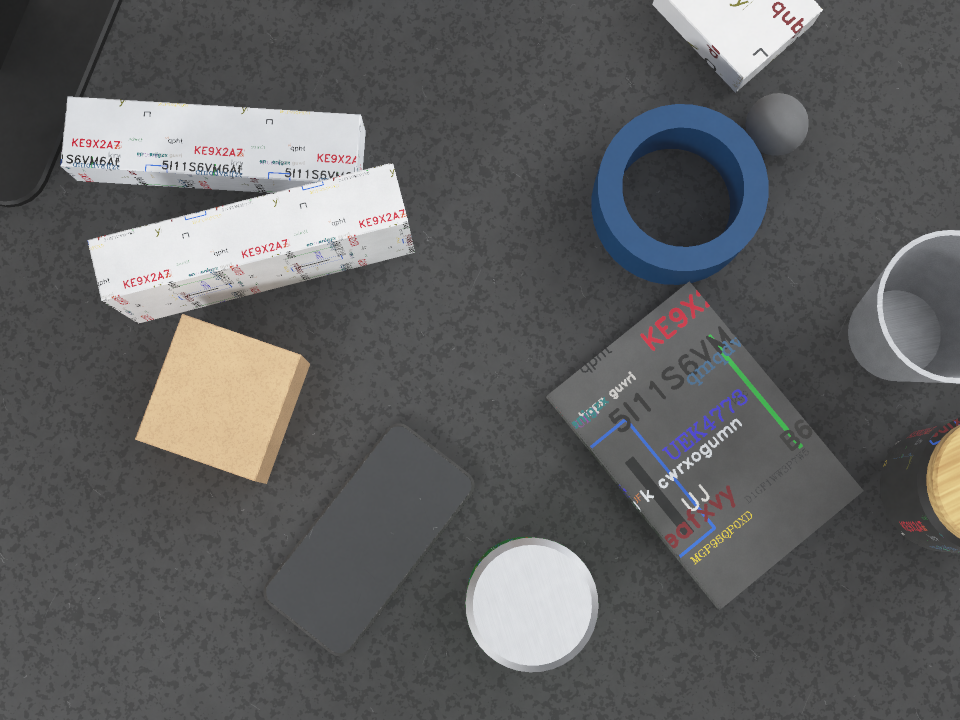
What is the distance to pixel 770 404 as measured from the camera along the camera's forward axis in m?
0.874

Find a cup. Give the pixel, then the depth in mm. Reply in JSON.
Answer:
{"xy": [913, 314], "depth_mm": 890}

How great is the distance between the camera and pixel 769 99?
877mm

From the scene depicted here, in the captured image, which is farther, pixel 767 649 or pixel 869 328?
pixel 767 649

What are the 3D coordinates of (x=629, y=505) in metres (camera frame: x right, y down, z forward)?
(0.095, 0.093, 0.878)

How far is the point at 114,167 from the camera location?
0.865m

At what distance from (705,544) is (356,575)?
0.721 ft

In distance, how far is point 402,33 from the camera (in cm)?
91.6

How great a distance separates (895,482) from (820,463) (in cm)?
4.9

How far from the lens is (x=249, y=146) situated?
0.867 m

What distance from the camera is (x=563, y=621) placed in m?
0.761

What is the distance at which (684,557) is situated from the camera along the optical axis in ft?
2.827

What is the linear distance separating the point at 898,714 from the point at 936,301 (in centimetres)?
26.2

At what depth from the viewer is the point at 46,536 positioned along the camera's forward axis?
2.870 feet

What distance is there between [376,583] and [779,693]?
0.262 m

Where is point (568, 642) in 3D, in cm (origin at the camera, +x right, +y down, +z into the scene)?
(4.9, 15.6, 75.9)

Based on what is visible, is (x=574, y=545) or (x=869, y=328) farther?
(x=574, y=545)

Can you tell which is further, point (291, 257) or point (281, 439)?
point (281, 439)
